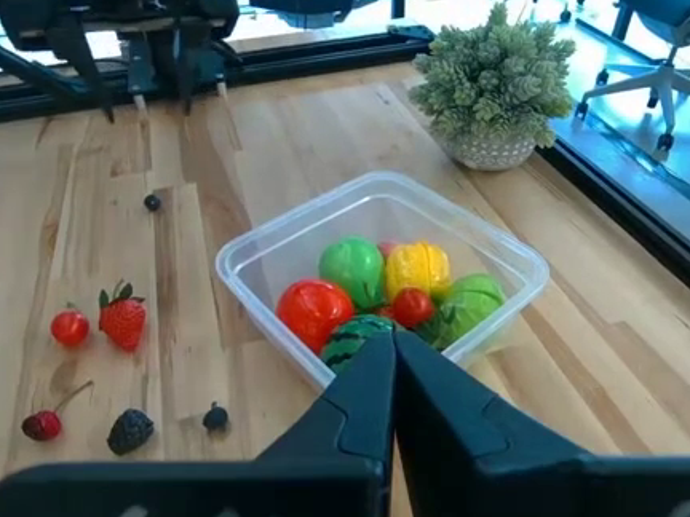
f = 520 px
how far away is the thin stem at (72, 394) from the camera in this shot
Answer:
Close to 35.1 cm.
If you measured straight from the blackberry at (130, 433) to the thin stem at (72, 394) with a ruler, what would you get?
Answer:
It comes to 6.6 cm.
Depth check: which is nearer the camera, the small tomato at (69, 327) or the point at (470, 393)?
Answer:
It looks like the point at (470, 393) is nearer.
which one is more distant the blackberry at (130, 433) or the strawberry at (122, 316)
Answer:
It's the strawberry.
